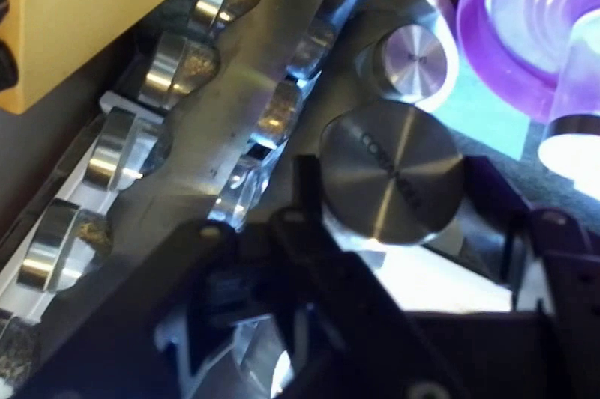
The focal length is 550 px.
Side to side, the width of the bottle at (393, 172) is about forty millimetres.
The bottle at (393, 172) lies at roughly one hundred fifty-three millimetres from the camera.
